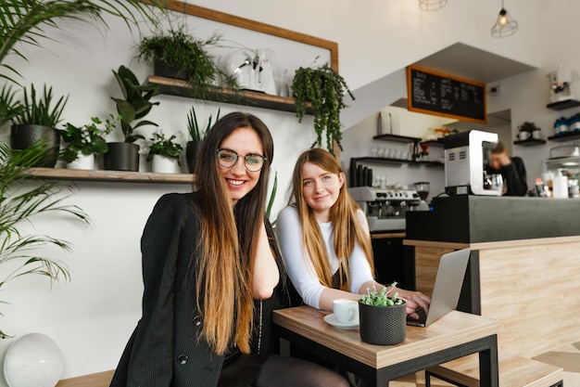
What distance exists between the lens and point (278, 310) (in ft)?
4.38

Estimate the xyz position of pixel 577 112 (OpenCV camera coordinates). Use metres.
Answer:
(3.40, -0.95, 4.94)

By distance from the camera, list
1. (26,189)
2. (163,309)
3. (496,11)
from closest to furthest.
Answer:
(163,309), (26,189), (496,11)

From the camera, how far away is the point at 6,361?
2.04 m

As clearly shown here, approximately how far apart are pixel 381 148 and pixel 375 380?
15.8ft

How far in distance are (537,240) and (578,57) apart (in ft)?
11.8

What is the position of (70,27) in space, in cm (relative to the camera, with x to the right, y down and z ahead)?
(-128, -97, 245)

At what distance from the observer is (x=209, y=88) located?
2.60 meters

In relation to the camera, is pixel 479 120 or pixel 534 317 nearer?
pixel 534 317

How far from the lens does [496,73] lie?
5.52 meters

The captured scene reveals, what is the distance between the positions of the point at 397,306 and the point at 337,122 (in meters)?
2.23

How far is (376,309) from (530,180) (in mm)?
5324

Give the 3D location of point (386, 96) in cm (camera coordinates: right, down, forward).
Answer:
(109, -110, 472)

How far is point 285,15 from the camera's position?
3.23 meters

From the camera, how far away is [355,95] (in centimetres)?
439

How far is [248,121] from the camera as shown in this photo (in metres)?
1.24

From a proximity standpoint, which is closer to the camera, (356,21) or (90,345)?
(90,345)

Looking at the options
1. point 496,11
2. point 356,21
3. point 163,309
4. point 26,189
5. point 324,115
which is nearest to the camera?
point 163,309

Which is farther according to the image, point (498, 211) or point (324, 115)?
point (324, 115)

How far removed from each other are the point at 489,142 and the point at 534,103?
3564 mm

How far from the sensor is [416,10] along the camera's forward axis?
399cm

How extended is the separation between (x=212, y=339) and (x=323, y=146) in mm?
2412

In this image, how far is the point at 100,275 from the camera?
247 centimetres
